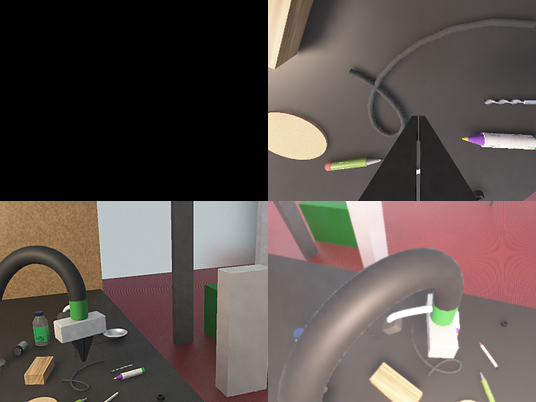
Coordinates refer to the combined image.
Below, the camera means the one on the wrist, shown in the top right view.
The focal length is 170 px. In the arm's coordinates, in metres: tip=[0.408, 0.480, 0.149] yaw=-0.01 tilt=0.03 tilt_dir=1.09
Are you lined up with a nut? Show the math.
Nut: pixel (478, 195)
Where the gripper would land: (417, 84)
Offset right in the picture ≈ 0.111 m
Offset up in the picture ≈ -0.234 m
Picture right, in the arm's axes = (cos(yaw), sin(yaw)) = (cos(-0.01), sin(-0.01)) = (1.000, -0.010)
Picture up, in the arm's axes = (-sin(yaw), cos(yaw)) = (0.010, 1.000)
Move = offset right * picture right + offset up * picture up = 0.111 * (1.000, -0.010) + (-0.234) * (0.010, 1.000) = (0.109, -0.235) m
New position = tip + move = (0.408, 0.480) + (0.109, -0.235) = (0.517, 0.245) m
Distance to move = sqrt(0.109^2 + (-0.235)^2) = 0.259 m
Lined up (within 0.02 m)? 0.259 >= 0.02, so no
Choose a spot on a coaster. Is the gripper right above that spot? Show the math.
Coaster: pixel (289, 135)
Where the gripper would land: (417, 84)
Offset right in the picture ≈ -0.171 m
Offset up in the picture ≈ -0.078 m
Picture right, in the arm's axes = (cos(yaw), sin(yaw)) = (cos(-0.01), sin(-0.01)) = (1.000, -0.010)
Picture up, in the arm's axes = (-sin(yaw), cos(yaw)) = (0.010, 1.000)
Move = offset right * picture right + offset up * picture up = -0.171 * (1.000, -0.010) + (-0.078) * (0.010, 1.000) = (-0.172, -0.076) m
New position = tip + move = (0.408, 0.480) + (-0.172, -0.076) = (0.236, 0.404) m
Distance to move = sqrt((-0.172)^2 + (-0.076)^2) = 0.188 m
Lined up (within 0.02 m)? 0.188 >= 0.02, so no
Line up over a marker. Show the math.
Marker: pixel (506, 140)
Where the gripper would land: (417, 84)
Offset right in the picture ≈ 0.114 m
Offset up in the picture ≈ -0.077 m
Picture right, in the arm's axes = (cos(yaw), sin(yaw)) = (cos(-0.01), sin(-0.01)) = (1.000, -0.010)
Picture up, in the arm's axes = (-sin(yaw), cos(yaw)) = (0.010, 1.000)
Move = offset right * picture right + offset up * picture up = 0.114 * (1.000, -0.010) + (-0.077) * (0.010, 1.000) = (0.113, -0.078) m
New position = tip + move = (0.408, 0.480) + (0.113, -0.078) = (0.521, 0.402) m
Distance to move = sqrt(0.113^2 + (-0.078)^2) = 0.137 m
Lined up before the move (within 0.02 m)? 0.137 >= 0.02, so no
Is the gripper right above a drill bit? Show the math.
Drill bit: pixel (523, 101)
Where the gripper would land: (417, 84)
Offset right in the picture ≈ 0.121 m
Offset up in the picture ≈ -0.022 m
Picture right, in the arm's axes = (cos(yaw), sin(yaw)) = (cos(-0.01), sin(-0.01)) = (1.000, -0.010)
Picture up, in the arm's axes = (-sin(yaw), cos(yaw)) = (0.010, 1.000)
Move = offset right * picture right + offset up * picture up = 0.121 * (1.000, -0.010) + (-0.022) * (0.010, 1.000) = (0.121, -0.023) m
New position = tip + move = (0.408, 0.480) + (0.121, -0.023) = (0.529, 0.457) m
Distance to move = sqrt(0.121^2 + (-0.023)^2) = 0.123 m
Lined up (within 0.02 m)? 0.123 >= 0.02, so no
